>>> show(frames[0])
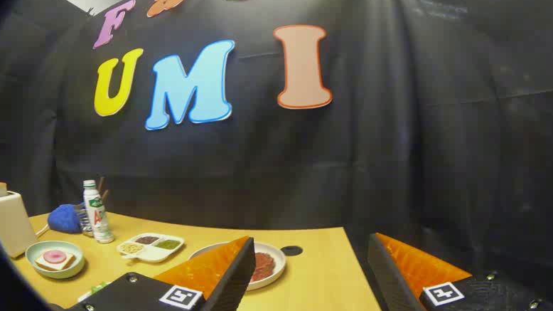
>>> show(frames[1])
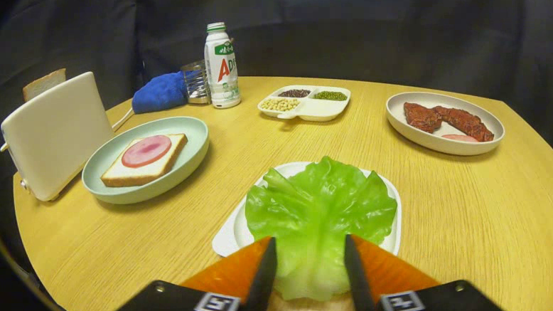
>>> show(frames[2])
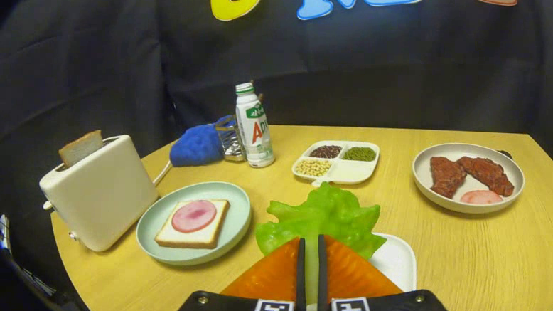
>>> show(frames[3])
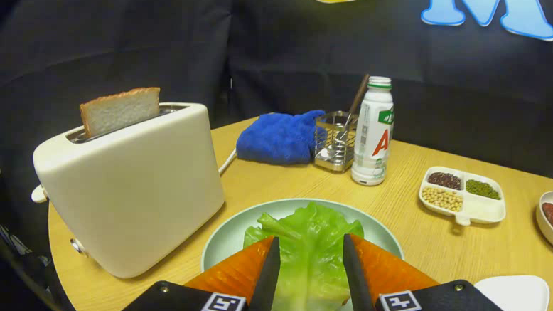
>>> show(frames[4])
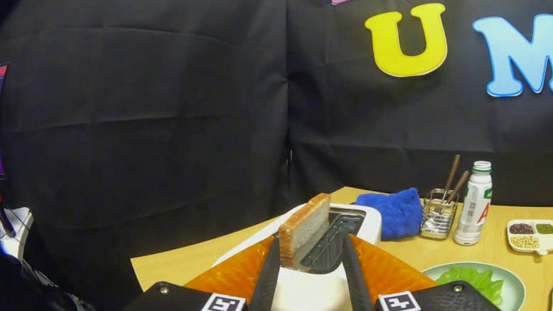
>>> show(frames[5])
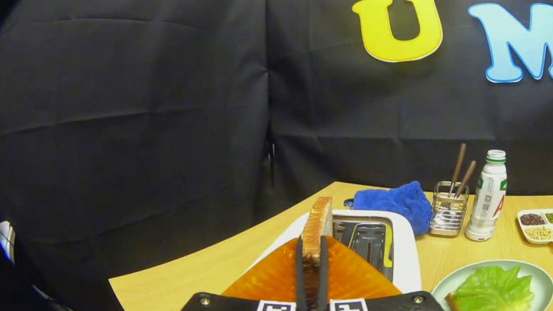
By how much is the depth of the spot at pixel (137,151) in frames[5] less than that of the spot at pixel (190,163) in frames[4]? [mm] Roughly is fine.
187 millimetres

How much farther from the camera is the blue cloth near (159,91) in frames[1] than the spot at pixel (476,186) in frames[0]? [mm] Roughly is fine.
129 millimetres

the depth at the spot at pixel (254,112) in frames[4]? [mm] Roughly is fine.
966 millimetres

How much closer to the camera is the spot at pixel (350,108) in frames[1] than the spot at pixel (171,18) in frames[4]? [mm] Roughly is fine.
277 millimetres

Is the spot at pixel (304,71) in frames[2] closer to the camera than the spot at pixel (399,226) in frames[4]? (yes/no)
no

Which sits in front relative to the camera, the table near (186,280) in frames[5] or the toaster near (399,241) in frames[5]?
the toaster

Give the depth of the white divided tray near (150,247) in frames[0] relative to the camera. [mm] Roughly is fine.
423 millimetres

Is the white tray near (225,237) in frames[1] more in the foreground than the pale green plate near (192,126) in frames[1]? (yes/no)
yes

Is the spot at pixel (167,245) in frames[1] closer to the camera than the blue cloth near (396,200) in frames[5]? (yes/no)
yes

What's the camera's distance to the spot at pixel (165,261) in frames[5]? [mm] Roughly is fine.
696 millimetres

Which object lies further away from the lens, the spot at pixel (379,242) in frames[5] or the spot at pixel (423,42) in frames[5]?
the spot at pixel (423,42) in frames[5]

